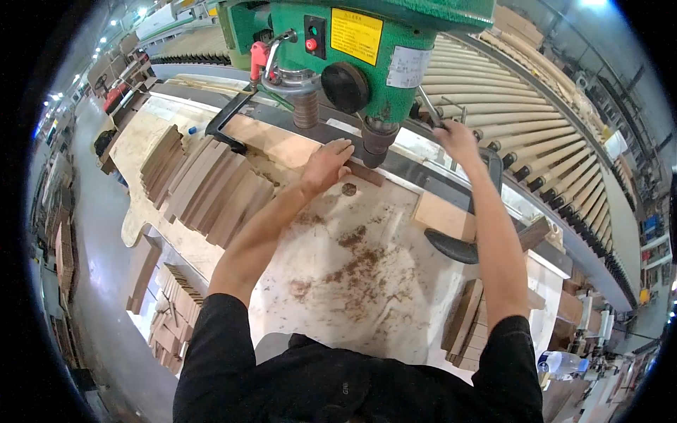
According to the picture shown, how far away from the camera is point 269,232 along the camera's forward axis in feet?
1.13

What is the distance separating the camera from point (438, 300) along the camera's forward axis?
44.1 cm

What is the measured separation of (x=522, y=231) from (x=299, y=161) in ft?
2.01

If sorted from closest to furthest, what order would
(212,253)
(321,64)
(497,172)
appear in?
(321,64) < (212,253) < (497,172)

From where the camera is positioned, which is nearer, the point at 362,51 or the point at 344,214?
the point at 362,51

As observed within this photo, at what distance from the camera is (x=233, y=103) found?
52.5cm

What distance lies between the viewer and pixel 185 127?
0.55 meters

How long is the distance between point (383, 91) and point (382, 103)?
23 millimetres

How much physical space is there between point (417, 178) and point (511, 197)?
0.38 m

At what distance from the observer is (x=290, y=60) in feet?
1.04

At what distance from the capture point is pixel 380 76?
23.0 cm

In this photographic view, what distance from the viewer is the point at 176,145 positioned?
433 mm

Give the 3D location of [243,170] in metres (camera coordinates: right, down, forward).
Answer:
(-0.238, -0.095, 0.399)

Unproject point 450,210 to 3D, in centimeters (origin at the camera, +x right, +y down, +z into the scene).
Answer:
(21.7, -1.4, 47.8)

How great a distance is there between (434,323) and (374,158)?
0.38m

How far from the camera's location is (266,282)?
42.4 centimetres

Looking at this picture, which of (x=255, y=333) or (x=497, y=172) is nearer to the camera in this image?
(x=255, y=333)

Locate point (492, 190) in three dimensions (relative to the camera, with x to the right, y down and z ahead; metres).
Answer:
(0.233, -0.045, 0.324)

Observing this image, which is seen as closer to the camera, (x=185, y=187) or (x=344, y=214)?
(x=185, y=187)

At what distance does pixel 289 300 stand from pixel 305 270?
0.08m

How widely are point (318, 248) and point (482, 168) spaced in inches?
14.45

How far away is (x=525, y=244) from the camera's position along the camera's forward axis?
18.23 inches

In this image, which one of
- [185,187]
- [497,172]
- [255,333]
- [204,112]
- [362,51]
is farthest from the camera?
[204,112]
